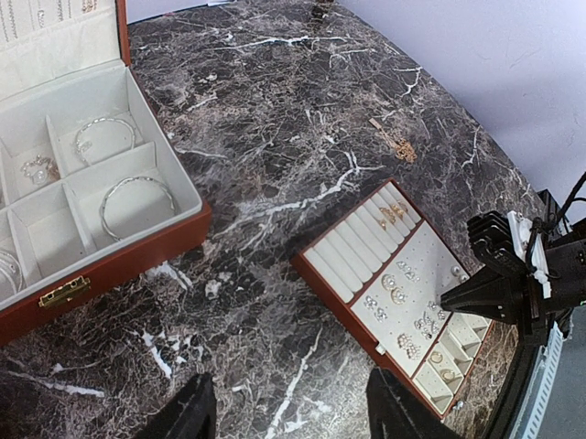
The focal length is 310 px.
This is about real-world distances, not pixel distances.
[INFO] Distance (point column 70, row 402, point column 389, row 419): 0.228 m
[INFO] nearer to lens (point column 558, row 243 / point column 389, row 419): Point column 389, row 419
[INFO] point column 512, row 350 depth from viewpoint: 0.318 m
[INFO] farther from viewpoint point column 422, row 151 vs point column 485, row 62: Point column 485, row 62
